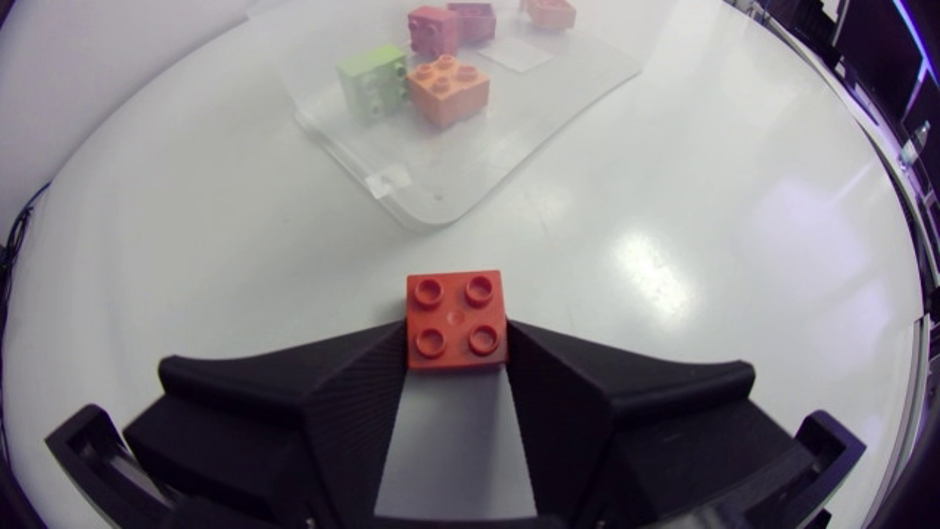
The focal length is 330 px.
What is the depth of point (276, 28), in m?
0.260
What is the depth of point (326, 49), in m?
0.203
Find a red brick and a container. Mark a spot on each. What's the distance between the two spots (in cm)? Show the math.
Red brick: at (458, 315), depth ≈ 9.8 cm
Container: at (485, 147), depth ≈ 16.2 cm
Difference across the image ≈ 7.0 cm
Depth difference = 16.2 - 9.8 = 6.4 cm
Straight-line distance = √(difference across the image² + depth difference²) = √(7.0² + 6.4²) = 9.5 cm
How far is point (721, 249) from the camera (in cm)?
13.2
